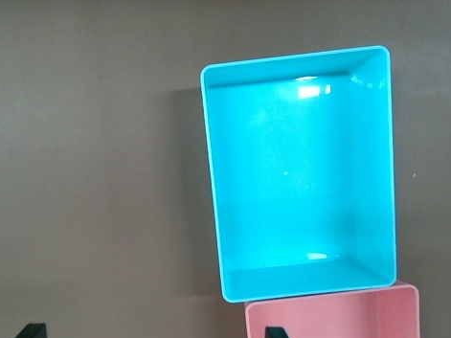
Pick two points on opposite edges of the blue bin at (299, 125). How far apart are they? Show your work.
Actual span ≈ 25.4 cm
Edges: (212, 183), (392, 165)
Span in the image = √((392 - 212)² + (183 - 165)²) = 181 px
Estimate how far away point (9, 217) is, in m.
0.604
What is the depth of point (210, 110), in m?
0.576
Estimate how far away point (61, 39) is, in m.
0.564
